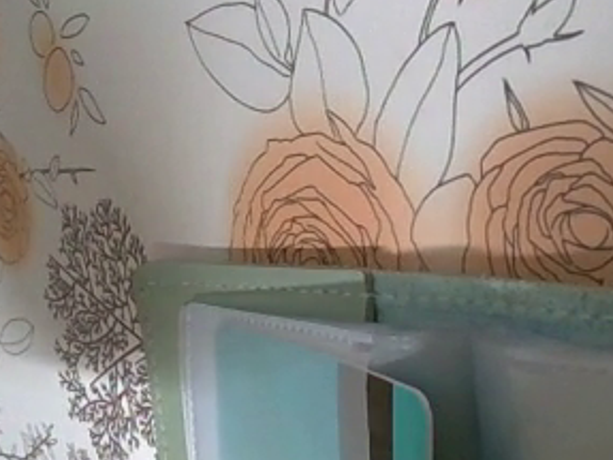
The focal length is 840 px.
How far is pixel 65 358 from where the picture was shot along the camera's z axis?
0.18m

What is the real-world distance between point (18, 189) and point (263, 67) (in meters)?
0.09

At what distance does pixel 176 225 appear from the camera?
0.14 meters

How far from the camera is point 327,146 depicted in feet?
0.37

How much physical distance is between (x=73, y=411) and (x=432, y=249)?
0.11m

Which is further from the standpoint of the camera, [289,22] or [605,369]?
[289,22]

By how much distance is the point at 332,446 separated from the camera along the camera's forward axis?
0.10 m

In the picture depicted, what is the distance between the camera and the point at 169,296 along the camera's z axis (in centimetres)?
14.9

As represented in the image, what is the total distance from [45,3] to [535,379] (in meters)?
0.13

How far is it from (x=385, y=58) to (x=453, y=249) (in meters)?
0.03

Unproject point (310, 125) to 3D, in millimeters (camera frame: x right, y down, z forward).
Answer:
(1, -14, 116)

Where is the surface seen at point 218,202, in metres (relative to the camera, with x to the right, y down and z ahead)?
(-0.013, -0.004, 0.135)

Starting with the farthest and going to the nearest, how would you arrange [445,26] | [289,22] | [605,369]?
1. [289,22]
2. [445,26]
3. [605,369]

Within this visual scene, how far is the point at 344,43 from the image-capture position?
10.9cm

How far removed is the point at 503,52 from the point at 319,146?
3.2 centimetres

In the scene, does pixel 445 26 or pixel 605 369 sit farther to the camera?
pixel 445 26

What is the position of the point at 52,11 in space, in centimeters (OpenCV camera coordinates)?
(-4.7, -4.1, 16.8)

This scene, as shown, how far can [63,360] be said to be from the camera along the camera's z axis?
0.611 ft

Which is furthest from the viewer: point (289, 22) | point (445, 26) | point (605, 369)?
point (289, 22)

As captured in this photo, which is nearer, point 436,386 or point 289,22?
point 436,386

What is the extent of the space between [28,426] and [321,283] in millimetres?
120

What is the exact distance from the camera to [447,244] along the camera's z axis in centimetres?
10.0

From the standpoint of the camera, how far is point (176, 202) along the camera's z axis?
5.66 inches
